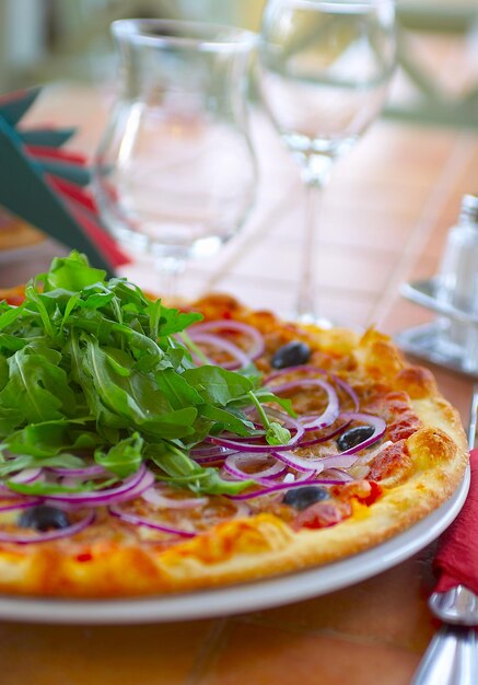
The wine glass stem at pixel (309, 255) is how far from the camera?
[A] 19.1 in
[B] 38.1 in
B

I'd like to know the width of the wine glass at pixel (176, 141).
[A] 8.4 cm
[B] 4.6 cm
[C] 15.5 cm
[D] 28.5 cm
A

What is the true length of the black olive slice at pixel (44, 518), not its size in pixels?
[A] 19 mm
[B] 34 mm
A

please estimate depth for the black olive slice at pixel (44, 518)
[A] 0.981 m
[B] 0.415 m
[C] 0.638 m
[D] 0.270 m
C

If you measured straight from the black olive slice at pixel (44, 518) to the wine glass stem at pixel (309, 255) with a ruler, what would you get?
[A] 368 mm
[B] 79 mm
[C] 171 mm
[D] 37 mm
A

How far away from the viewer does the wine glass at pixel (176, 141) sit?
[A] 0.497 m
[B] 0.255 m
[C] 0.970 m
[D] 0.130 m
C

